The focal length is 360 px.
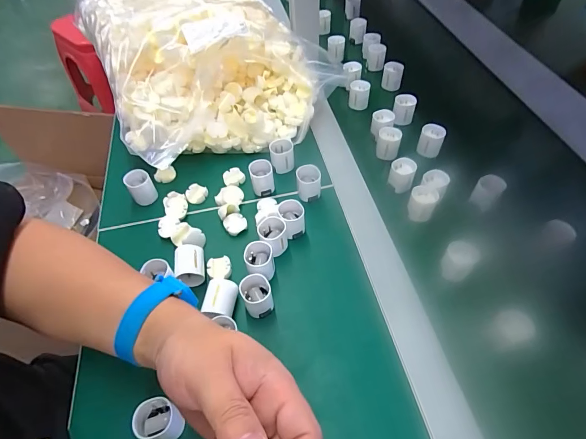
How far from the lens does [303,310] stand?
0.370m

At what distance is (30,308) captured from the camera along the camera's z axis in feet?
0.941

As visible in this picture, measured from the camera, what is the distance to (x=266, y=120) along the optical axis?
0.495 m

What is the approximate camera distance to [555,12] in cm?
104.4

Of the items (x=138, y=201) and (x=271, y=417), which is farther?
(x=138, y=201)

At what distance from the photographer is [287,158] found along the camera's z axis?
0.461m

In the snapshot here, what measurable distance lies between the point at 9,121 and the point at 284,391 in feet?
3.152

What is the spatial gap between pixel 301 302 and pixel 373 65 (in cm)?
46.5

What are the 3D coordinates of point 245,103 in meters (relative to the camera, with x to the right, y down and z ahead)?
(-0.067, -0.164, 0.510)

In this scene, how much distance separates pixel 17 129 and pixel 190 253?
767mm

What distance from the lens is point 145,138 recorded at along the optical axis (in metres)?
0.448

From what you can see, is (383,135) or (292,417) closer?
(292,417)

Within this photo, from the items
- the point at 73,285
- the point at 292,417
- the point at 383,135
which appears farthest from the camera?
the point at 383,135

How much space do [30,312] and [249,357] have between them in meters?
0.198

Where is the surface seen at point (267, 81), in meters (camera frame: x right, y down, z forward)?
(-0.037, -0.205, 0.535)

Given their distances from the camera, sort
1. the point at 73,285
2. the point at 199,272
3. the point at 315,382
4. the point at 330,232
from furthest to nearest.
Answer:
the point at 330,232, the point at 199,272, the point at 315,382, the point at 73,285

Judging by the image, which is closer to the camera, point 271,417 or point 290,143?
point 271,417

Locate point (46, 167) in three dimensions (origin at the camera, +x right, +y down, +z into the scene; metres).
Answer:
(-0.657, -0.140, 0.962)

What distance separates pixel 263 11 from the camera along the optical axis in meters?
0.510

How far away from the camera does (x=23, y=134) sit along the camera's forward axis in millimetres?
870

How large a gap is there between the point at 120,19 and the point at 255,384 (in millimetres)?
527

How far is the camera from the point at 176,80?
47.1cm

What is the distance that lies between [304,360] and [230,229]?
16.9 cm
